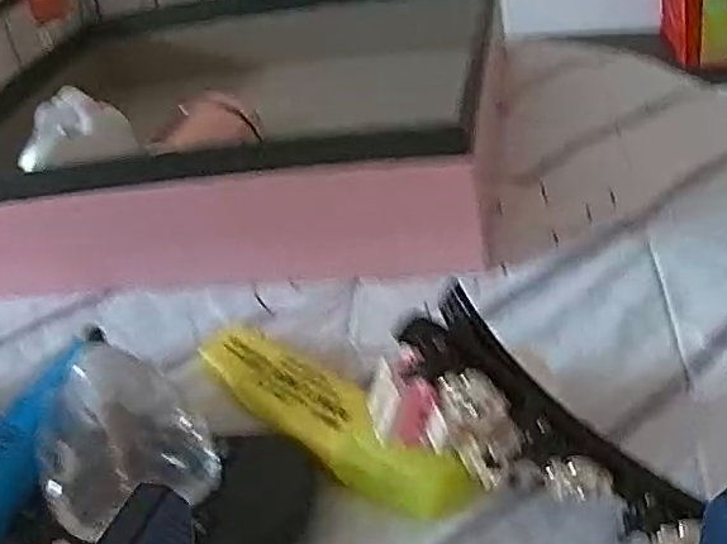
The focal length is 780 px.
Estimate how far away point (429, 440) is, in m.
0.19
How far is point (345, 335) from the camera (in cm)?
26.3
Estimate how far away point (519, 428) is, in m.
0.18
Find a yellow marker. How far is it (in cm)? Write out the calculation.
Position in the image: (278, 383)
Opposite edges: (314, 456), (361, 390)
Span in the image = √((361 − 314)² + (456 − 390)²) = 81 px
Physical span ≈ 2.3 cm
Distance from the camera = focal length × physical span ÷ span in the image = 780 × 2.3 ÷ 81 = 22.1 cm
